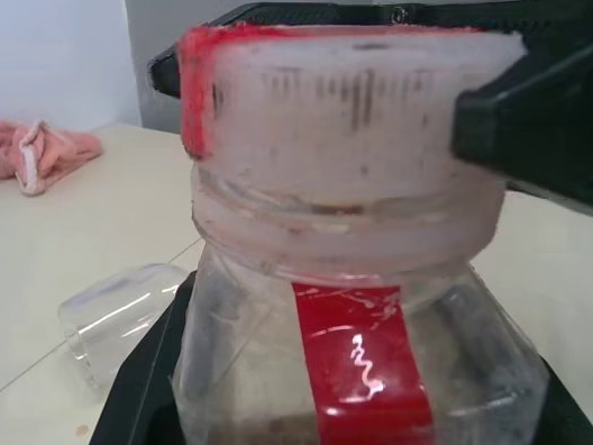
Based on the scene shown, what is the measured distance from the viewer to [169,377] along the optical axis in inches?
2.39

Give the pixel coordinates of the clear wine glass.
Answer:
(117, 316)

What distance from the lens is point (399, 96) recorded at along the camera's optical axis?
0.193ft

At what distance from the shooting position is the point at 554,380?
2.61 inches

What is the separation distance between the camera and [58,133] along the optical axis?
609 millimetres

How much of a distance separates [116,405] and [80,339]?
235 millimetres

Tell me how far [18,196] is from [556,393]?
24.31 inches

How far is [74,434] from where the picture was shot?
0.833ft

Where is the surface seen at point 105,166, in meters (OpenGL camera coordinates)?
(-0.273, 0.080, -0.626)

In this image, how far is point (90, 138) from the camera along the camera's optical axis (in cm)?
65.3

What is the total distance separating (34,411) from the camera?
0.874 ft

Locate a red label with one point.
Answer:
(365, 403)

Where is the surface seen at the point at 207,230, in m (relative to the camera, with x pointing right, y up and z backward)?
(-0.013, -0.001, -0.063)

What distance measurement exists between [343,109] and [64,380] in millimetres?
306

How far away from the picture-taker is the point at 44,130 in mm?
594

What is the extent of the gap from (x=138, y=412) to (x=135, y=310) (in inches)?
9.54
